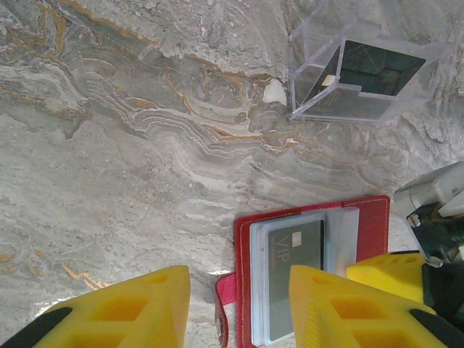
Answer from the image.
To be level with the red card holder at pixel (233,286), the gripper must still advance 8 cm.
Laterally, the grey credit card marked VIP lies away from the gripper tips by 4 cm right.
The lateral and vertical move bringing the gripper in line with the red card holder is 0 cm left and 9 cm down.
